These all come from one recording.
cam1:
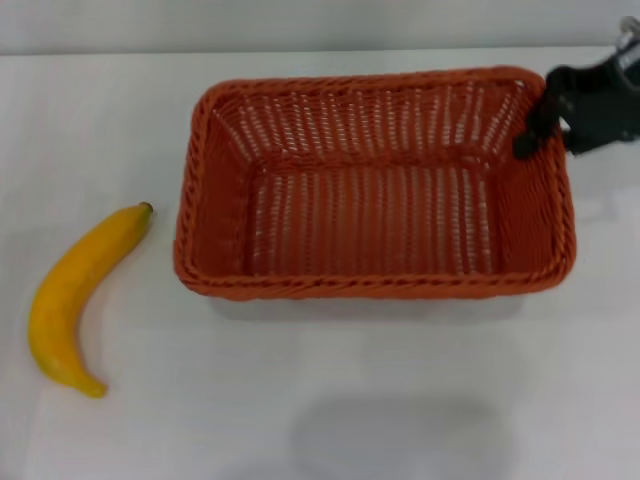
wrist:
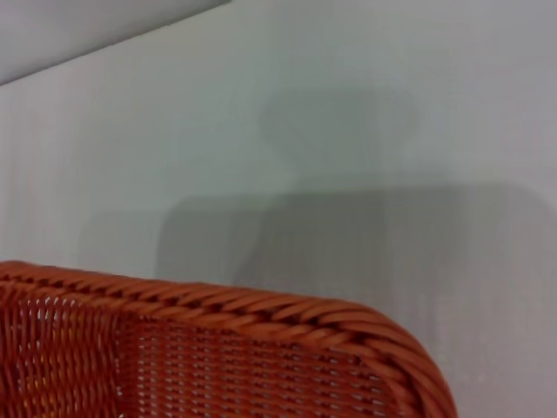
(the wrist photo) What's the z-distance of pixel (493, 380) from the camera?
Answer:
about 284 millimetres
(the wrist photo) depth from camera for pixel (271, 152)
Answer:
about 384 millimetres
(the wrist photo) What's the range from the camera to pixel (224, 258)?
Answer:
about 394 millimetres
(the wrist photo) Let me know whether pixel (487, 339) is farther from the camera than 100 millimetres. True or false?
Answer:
true
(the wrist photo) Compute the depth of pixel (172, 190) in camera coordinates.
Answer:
about 434 millimetres
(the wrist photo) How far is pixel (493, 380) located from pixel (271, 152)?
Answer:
about 205 millimetres
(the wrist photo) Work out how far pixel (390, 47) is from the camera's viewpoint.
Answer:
about 345 millimetres
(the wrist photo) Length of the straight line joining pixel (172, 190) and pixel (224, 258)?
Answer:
about 81 millimetres
